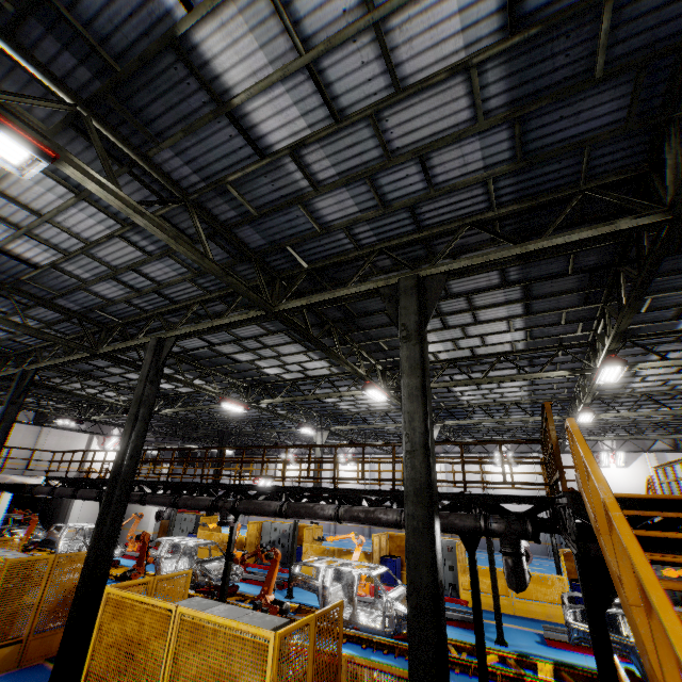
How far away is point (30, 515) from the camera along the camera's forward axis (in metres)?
16.5

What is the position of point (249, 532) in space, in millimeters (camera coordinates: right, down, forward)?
(-5440, 11420, 20359)

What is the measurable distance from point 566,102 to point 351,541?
113 ft

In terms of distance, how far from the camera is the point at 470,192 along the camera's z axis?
6254 millimetres

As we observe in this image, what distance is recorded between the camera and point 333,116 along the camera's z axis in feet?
16.5

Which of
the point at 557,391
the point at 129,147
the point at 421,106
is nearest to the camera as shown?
the point at 421,106

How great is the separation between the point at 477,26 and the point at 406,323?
4.12m

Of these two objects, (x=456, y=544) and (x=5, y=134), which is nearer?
(x=5, y=134)

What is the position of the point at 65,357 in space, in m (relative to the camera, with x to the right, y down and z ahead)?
(-10.18, 0.61, 12.60)

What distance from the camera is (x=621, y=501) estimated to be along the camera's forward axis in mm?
4660

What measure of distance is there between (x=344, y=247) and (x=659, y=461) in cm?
3289

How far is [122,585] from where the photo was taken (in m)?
6.66

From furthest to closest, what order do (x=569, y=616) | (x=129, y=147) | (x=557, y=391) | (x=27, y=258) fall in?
(x=557, y=391)
(x=27, y=258)
(x=569, y=616)
(x=129, y=147)

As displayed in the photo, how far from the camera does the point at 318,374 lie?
16328mm

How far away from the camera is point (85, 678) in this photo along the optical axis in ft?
19.3

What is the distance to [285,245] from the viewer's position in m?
7.73

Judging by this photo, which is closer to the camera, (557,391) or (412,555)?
(412,555)

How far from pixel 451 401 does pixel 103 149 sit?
18.6 metres

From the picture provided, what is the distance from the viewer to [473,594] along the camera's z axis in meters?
8.19

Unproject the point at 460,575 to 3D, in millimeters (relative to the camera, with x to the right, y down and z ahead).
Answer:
(5125, 10045, 14578)

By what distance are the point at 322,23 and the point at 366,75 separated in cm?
78

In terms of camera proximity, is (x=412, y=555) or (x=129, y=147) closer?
(x=412, y=555)

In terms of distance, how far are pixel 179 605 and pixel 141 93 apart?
7.93 meters
